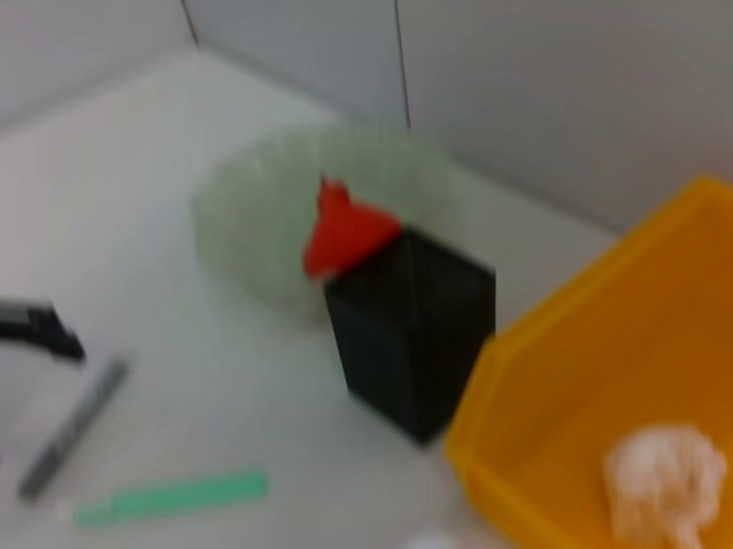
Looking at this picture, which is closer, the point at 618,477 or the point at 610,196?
the point at 618,477

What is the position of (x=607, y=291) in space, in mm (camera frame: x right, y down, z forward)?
(128, 9, 371)

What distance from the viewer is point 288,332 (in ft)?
1.757

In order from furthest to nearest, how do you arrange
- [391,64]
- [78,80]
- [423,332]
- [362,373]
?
[78,80] > [391,64] > [362,373] > [423,332]

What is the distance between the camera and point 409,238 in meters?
0.436

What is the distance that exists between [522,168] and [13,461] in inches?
17.55

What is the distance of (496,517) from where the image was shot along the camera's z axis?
14.84 inches

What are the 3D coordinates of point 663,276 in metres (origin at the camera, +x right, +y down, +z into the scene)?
(0.174, 0.001, 0.410)

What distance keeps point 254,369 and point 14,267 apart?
0.286m

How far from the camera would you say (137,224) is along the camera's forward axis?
2.209 ft

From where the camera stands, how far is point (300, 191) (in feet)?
2.070

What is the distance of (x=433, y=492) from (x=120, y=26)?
0.700 metres

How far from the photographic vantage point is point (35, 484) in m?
0.462

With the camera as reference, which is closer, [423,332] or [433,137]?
[423,332]

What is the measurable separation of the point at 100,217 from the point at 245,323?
236mm

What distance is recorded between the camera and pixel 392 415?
446 mm

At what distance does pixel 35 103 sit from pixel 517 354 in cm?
71.6

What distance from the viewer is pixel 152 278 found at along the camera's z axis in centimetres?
60.9

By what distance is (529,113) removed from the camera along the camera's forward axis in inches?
21.67

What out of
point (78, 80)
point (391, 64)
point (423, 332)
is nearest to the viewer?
point (423, 332)

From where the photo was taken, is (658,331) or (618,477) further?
(658,331)

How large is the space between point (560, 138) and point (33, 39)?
60.7 cm

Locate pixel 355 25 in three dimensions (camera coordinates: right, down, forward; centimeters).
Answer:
(-1.0, -23.2, 65.4)
